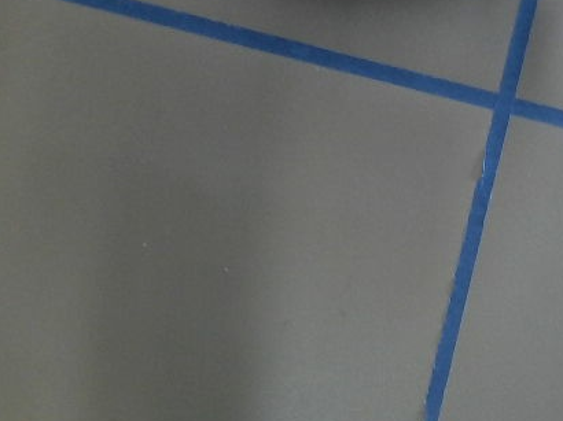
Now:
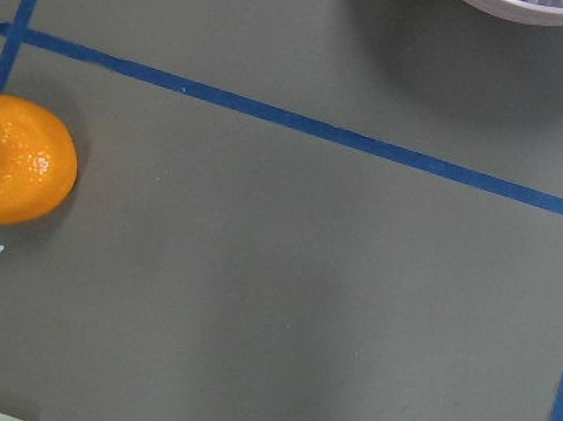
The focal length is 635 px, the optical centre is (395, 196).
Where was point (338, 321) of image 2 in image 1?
[201, 235]
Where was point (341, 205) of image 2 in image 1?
[192, 102]
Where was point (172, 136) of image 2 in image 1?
out of view
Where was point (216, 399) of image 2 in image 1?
[68, 333]
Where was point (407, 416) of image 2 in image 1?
[288, 331]
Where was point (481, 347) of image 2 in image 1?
[365, 250]
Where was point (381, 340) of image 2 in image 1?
[252, 252]
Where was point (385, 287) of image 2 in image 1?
[251, 192]
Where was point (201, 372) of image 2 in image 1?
[47, 304]
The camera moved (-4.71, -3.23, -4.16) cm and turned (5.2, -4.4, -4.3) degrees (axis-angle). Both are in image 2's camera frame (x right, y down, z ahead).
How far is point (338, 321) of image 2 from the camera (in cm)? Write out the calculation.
In image 1: (201, 235)
Lens distortion: small
With the camera's turn undone = (201, 235) rotated by (-5.2, 4.4, 4.3) degrees = (247, 279)
Disparity in x = 247 - 338 = -91 px
Pixels from centre = 247 - 395 = -148 px
Depth = (focal length · move right - pixels from centre · move ahead) / disparity = (635 · (-4.71) - (-148) · (-4.16)) / (-91) = (-2990.85 - 615.68) / (-91) = -3606.53 / (-91) = 39.6 cm
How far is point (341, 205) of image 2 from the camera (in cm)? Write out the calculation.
In image 1: (192, 102)
Lens distortion: small
With the camera's turn undone = (192, 102) rotated by (-5.2, 4.4, 4.3) degrees = (251, 149)
Disparity in x = 251 - 341 = -90 px
Pixels from centre = 251 - 395 = -144 px
Depth = (focal length · move right - pixels from centre · move ahead) / disparity = (635 · (-4.71) - (-144) · (-4.16)) / (-90) = (-2990.85 - 599.04) / (-90) = -3589.89 / (-90) = 39.9 cm
